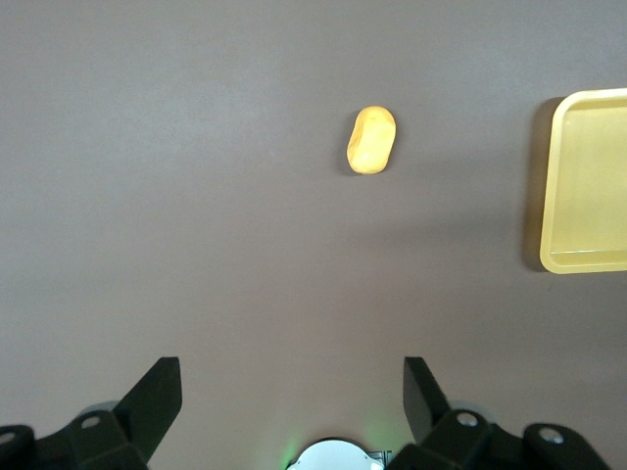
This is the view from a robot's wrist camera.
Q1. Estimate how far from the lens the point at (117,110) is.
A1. About 56.4 centimetres

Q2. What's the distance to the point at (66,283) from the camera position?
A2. About 64.0 centimetres

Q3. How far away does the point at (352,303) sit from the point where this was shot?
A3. About 62.1 centimetres

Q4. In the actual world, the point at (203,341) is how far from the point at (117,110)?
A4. About 39.3 centimetres

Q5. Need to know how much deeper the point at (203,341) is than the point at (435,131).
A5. About 10.2 centimetres

